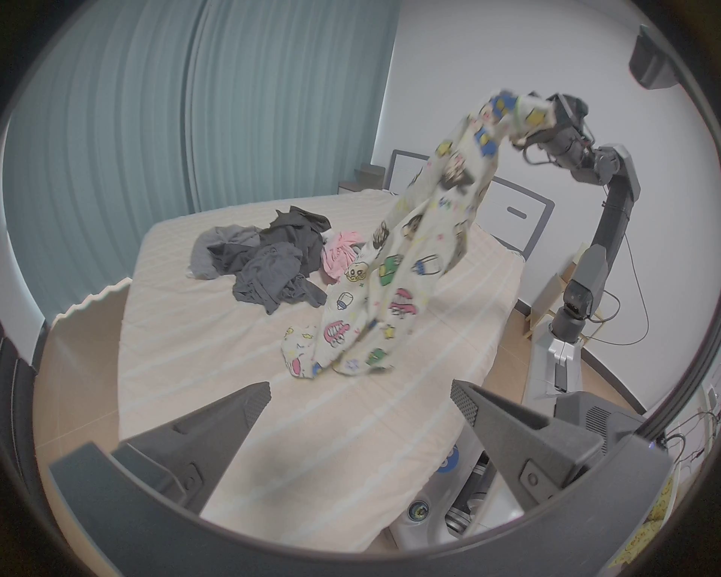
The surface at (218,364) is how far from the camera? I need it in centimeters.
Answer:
31.8
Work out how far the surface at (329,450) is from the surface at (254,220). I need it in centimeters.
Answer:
99.9
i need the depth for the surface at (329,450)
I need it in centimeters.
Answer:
24.3
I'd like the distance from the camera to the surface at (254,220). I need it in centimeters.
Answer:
88.3
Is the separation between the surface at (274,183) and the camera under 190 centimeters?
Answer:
Yep
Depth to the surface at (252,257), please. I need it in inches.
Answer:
20.4
